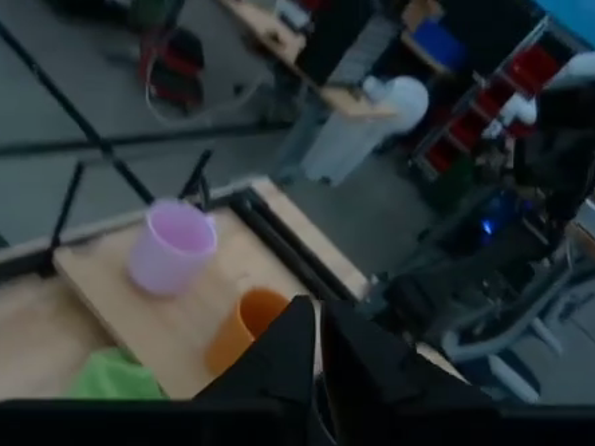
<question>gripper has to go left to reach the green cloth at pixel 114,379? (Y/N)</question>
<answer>Y</answer>
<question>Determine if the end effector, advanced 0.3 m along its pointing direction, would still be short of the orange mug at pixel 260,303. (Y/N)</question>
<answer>Y</answer>
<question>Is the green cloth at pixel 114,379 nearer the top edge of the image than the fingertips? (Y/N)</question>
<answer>N</answer>
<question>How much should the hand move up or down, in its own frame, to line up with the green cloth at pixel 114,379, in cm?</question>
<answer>down: 22.3 cm</answer>
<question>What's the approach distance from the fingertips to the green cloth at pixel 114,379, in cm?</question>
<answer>26.9 cm</answer>
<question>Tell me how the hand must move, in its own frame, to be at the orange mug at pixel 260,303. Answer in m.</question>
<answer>left: 0.035 m, then down: 0.185 m, then forward: 0.363 m</answer>
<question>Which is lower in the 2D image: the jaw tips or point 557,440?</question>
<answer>point 557,440</answer>
